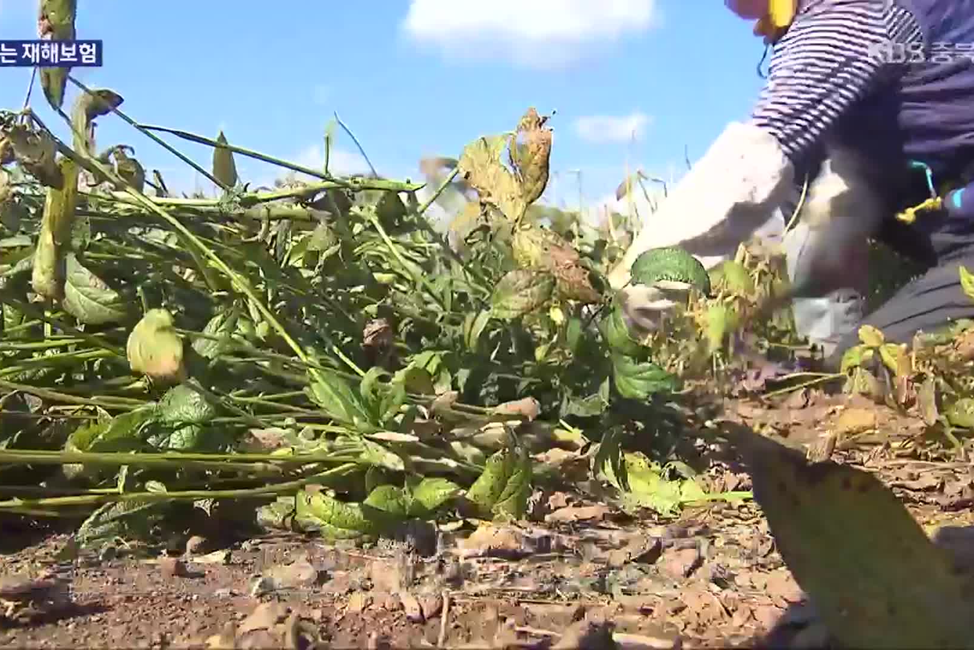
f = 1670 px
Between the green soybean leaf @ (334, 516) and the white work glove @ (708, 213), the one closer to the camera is the green soybean leaf.
